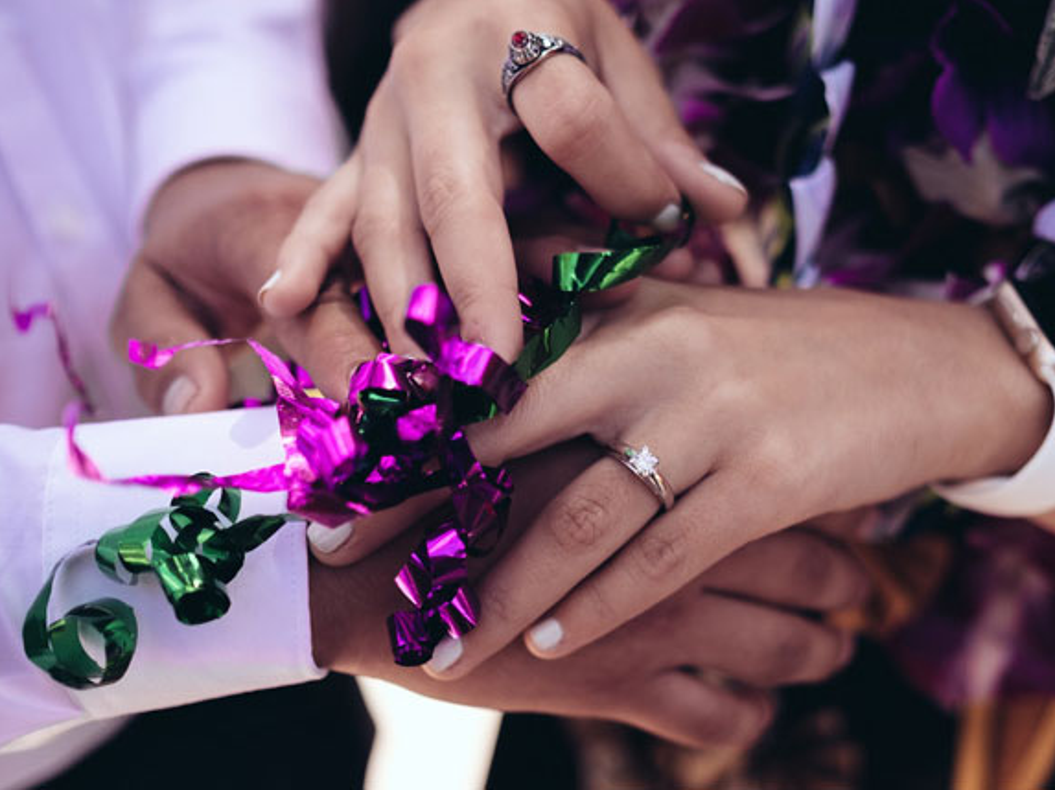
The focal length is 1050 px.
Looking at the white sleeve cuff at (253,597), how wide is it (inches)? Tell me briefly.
Maybe 3.2 inches.
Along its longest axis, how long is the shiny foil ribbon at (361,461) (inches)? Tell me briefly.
I'd guess 7.7 inches.
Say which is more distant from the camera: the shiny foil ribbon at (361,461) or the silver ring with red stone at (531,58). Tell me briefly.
The silver ring with red stone, I'd say.
